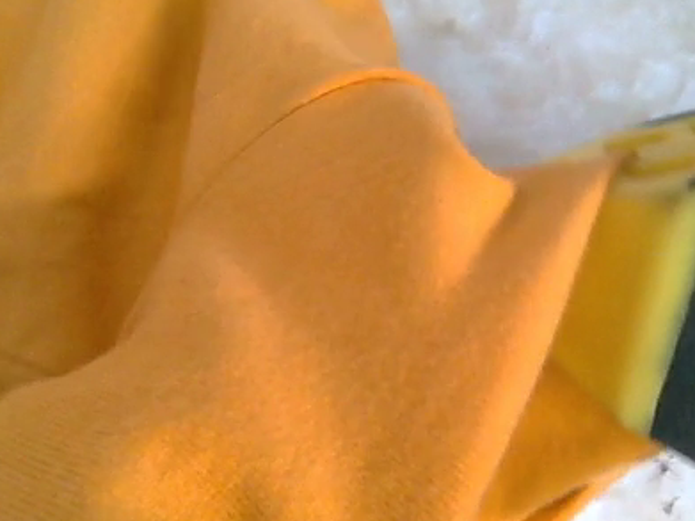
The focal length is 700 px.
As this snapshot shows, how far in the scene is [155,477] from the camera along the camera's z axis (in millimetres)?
63

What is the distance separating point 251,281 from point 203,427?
0.025 meters

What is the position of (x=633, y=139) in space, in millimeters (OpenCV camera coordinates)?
(47, -20, 117)

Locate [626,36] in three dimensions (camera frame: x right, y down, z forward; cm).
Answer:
(15.6, -12.5, 40.2)

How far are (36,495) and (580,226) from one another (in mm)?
71

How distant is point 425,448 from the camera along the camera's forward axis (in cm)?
7.3

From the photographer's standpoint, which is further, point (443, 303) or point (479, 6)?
point (479, 6)

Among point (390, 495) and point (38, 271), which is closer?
point (390, 495)

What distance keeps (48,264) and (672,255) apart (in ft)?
0.423

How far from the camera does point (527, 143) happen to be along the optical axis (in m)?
0.344

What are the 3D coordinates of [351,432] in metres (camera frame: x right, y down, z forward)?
(0.000, 0.018, 0.073)

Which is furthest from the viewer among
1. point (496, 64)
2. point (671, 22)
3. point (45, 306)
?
point (671, 22)

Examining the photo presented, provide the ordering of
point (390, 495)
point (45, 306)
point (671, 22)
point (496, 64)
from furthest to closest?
point (671, 22) > point (496, 64) > point (45, 306) > point (390, 495)

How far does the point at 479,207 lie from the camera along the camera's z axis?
3.68 inches

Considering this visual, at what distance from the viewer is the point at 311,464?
7.0cm

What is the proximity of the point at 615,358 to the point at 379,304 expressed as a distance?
0.117 ft

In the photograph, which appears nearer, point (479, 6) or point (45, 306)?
point (45, 306)

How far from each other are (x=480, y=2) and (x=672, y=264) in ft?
1.025

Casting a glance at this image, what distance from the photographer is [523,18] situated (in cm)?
37.7

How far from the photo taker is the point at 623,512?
0.933 ft

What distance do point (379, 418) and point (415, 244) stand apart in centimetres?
2.4

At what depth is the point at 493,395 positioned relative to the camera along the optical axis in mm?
77

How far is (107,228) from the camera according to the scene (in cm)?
16.6
